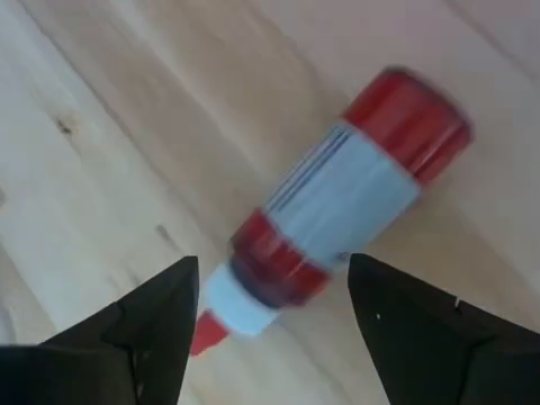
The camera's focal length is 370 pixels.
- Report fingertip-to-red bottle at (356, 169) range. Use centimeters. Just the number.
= 4
